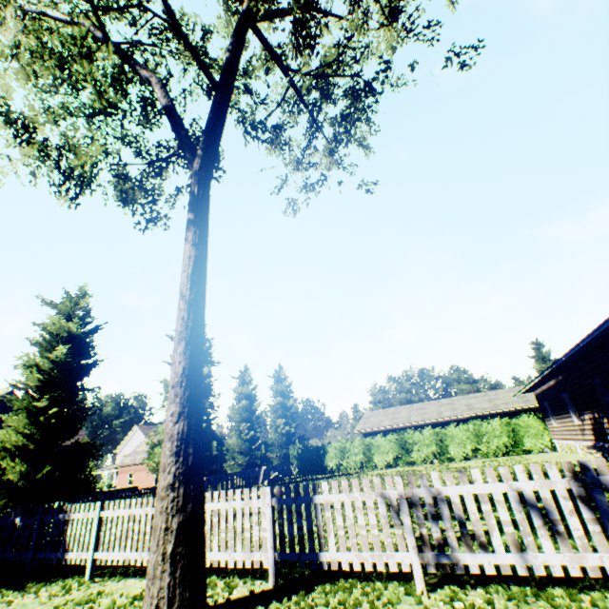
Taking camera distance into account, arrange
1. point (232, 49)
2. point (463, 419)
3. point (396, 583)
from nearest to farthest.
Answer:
1. point (396, 583)
2. point (232, 49)
3. point (463, 419)

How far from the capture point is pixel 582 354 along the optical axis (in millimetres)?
12344

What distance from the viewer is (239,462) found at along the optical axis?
28.5 metres

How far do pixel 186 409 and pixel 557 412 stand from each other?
23446 millimetres

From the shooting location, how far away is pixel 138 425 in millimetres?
63000

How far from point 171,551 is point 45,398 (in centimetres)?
1588

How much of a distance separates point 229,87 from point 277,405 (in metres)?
33.7

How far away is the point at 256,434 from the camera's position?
28234 millimetres

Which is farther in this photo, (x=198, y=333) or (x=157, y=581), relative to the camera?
(x=198, y=333)

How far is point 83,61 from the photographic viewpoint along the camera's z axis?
773 centimetres

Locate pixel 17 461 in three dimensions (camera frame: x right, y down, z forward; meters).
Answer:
(-12.26, 6.69, 13.01)

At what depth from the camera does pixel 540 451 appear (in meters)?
24.1

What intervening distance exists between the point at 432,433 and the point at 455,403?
6.95 meters

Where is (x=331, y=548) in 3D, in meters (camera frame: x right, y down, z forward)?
(0.45, 4.03, 5.02)

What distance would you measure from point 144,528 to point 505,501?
9666 millimetres

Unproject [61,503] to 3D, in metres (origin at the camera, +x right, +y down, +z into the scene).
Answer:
(-10.70, 8.78, 13.41)

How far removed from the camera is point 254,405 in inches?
1174

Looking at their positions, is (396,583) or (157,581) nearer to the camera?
(157,581)

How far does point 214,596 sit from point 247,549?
0.81 metres

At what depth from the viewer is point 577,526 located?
389 centimetres

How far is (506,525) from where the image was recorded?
13.7 ft

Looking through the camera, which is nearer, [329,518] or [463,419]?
[329,518]

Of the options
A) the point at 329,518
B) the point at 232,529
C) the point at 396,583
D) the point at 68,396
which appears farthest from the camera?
the point at 68,396
